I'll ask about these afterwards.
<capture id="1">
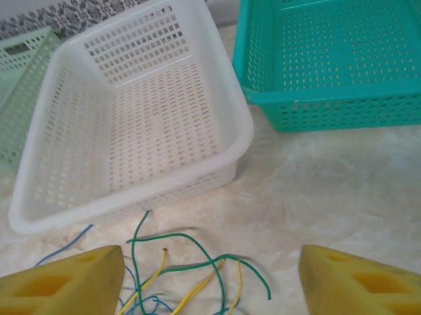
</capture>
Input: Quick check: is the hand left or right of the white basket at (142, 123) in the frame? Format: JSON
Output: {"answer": "right"}
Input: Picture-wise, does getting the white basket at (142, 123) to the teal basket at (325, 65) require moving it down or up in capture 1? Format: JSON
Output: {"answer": "up"}
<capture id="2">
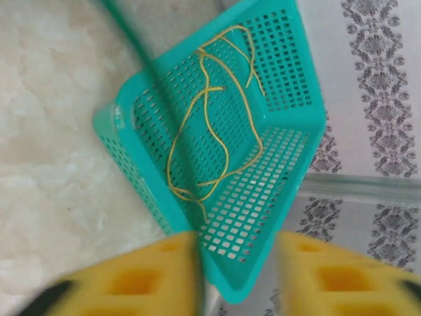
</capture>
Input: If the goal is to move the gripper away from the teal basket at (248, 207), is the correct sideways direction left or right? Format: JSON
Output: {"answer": "left"}
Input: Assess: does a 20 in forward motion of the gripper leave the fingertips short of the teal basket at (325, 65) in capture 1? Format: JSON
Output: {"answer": false}
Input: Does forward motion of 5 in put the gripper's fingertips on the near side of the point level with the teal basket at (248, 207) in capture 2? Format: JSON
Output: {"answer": true}
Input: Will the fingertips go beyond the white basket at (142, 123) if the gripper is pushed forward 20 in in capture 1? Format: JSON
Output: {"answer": true}
